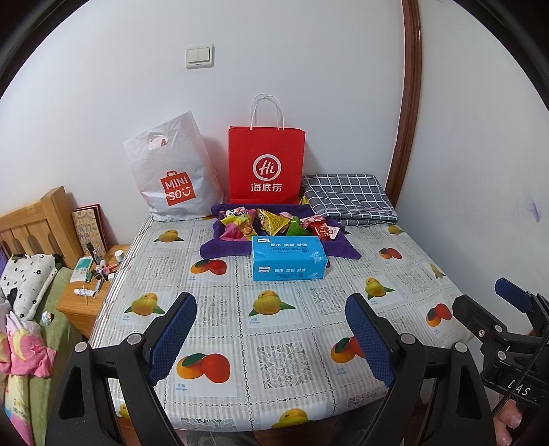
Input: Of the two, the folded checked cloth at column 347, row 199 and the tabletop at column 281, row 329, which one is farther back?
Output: The folded checked cloth.
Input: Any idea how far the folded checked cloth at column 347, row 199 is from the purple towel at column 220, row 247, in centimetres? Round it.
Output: 47 cm.
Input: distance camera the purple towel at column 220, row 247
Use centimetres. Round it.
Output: 48 cm.
